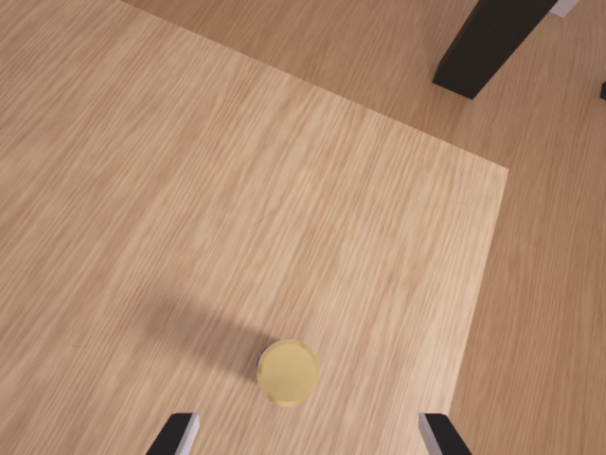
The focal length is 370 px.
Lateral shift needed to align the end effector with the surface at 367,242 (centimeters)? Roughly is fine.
The off-center distance of the surface at 367,242 from the gripper centerline is 8 centimeters to the right.

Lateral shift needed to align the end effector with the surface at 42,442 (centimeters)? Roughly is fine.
The off-center distance of the surface at 42,442 from the gripper centerline is 27 centimeters to the left.

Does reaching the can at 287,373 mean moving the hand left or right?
In the photo, the can at 287,373 is found to the left of the gripper.

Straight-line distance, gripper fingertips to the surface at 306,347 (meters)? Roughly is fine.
The separation between the fingertips and the surface at 306,347 measures 0.20 meters.

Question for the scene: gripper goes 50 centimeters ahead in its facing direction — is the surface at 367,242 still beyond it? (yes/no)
no

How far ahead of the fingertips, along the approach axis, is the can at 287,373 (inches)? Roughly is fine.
The gripper's remaining advance to be level with the can at 287,373 is 7 inches.

